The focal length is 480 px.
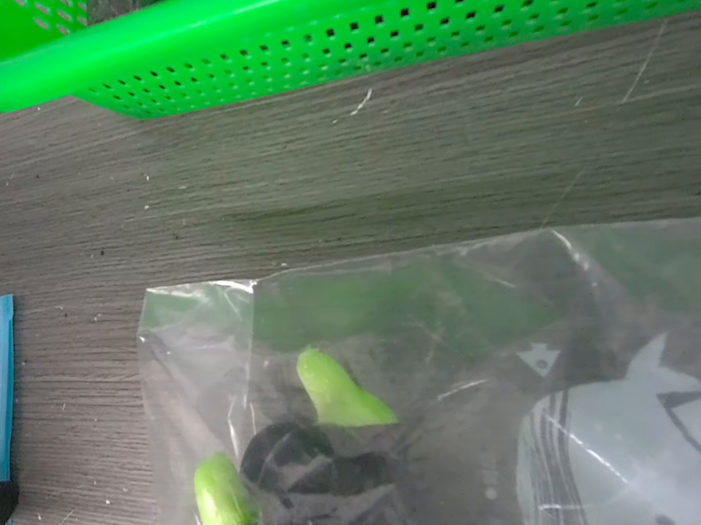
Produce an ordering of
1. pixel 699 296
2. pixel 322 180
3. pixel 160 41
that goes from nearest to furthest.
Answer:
pixel 160 41 → pixel 699 296 → pixel 322 180

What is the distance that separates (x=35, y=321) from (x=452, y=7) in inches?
9.01

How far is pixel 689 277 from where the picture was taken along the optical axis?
18.4 centimetres

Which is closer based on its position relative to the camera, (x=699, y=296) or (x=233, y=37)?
(x=233, y=37)

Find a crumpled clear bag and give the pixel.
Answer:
(660, 462)

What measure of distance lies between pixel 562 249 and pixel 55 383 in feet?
0.755

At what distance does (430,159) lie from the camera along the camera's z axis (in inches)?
8.04

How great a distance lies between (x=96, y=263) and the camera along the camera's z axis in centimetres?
22.3

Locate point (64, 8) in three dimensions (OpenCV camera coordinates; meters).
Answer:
(-0.135, -0.115, 0.208)

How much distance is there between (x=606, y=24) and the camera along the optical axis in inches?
7.89

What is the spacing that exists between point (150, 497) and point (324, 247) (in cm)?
13.2

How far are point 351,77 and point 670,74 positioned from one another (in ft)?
0.338

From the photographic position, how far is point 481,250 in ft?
0.639

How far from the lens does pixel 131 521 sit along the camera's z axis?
0.198 metres

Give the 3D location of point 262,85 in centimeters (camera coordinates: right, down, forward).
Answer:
(-3.8, -6.8, 19.9)

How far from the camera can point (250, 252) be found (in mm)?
209

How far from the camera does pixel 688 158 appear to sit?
0.191m

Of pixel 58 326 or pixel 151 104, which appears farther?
pixel 58 326
